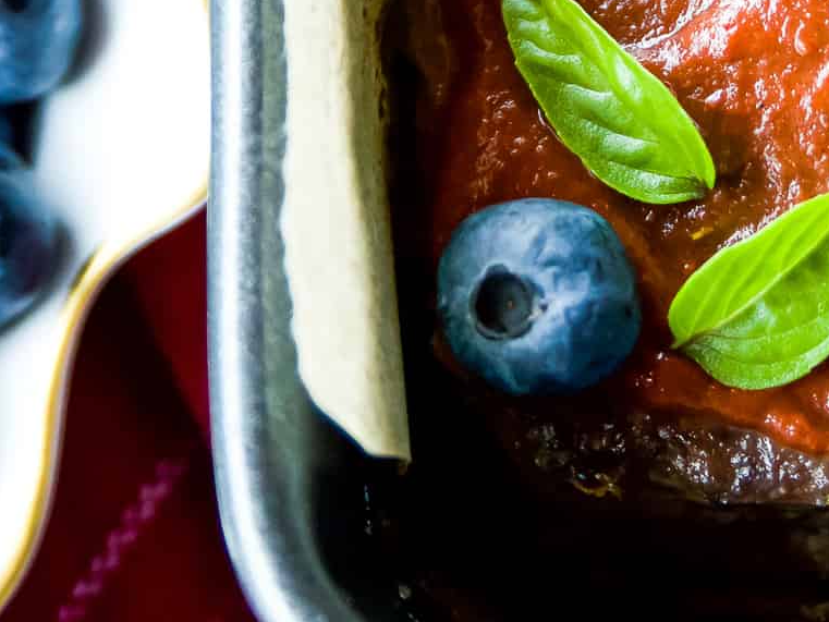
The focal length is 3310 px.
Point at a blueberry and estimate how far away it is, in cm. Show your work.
Location: (537, 297)
Endpoints: (450, 240), (626, 355)
Span in pixels = sqrt((626 - 450)**2 + (355 - 240)**2) = 210 px
True span ~ 1.6 cm
Distance = focal length * true span / span in pixels = 3310 * 1.6 / 210 = 25.2 cm
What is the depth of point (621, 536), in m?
0.260
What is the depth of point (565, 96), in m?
0.254
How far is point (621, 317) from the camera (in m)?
0.250
